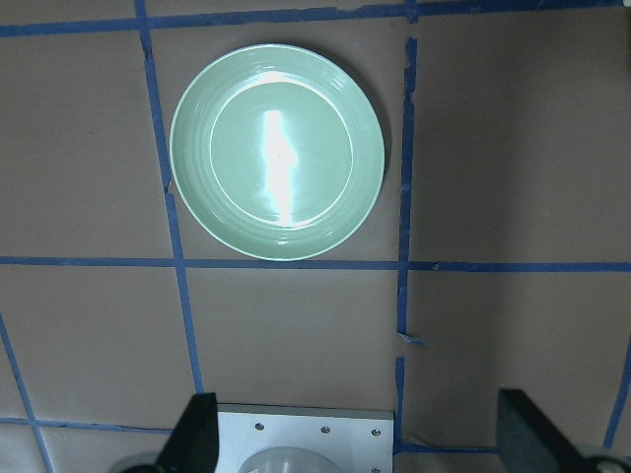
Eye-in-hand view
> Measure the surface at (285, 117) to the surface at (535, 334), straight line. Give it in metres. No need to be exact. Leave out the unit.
0.34
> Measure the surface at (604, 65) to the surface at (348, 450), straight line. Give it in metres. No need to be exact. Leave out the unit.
0.48
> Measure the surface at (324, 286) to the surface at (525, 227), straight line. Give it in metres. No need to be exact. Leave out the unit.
0.21
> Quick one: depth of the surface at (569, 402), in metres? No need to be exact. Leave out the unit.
0.51
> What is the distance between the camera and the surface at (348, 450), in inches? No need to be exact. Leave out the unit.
22
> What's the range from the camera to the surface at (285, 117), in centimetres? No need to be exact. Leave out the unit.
43
